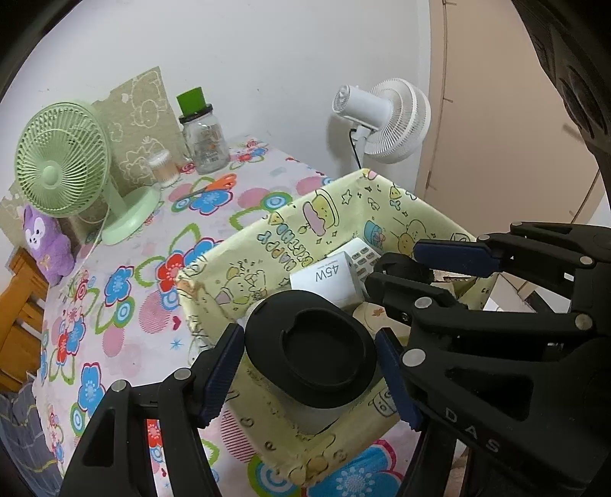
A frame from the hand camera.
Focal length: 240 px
Tell me the distance between the camera and pixel (230, 363). Answer: 92 millimeters
Now find how far pixel (291, 78) is from pixel (230, 363). Answer: 706 millimeters
How far back from the lens is pixel (291, 78)? Answer: 503 millimeters
What is the distance between the camera and pixel (396, 108)? Answer: 510 millimeters
Depth estimate for pixel (390, 82), please. Answer: 511 millimeters
Give the depth of pixel (199, 393) relative to the camera. Answer: 65 millimeters
Depth-wise, which is further back, pixel (252, 462) or pixel (259, 428)? Answer: pixel (252, 462)
